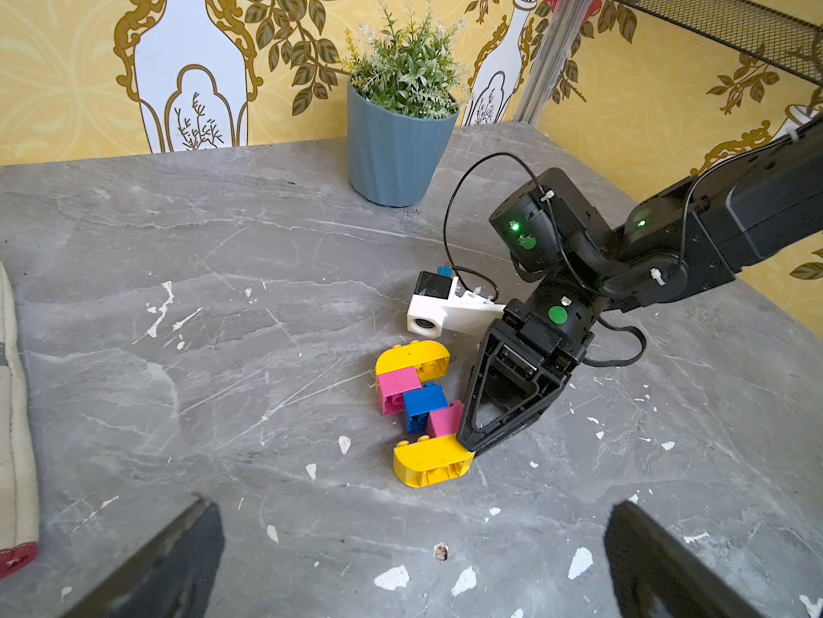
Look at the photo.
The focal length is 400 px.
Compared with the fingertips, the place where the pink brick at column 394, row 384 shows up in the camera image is higher.
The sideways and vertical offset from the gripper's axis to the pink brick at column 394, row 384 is 0.01m to the left and 0.11m down.
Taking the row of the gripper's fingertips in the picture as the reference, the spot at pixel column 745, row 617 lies below it.
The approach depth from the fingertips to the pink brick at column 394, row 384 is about 0.18m.
